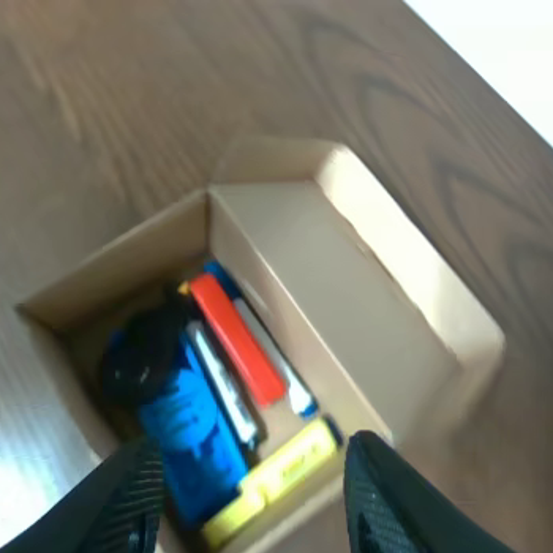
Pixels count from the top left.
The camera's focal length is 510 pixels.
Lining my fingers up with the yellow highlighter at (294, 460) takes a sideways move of 29 mm to the right.
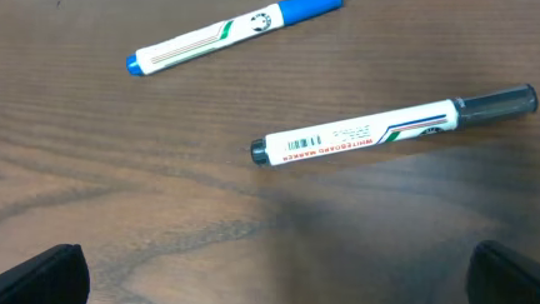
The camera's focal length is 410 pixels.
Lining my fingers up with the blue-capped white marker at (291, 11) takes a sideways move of 11 mm to the right.
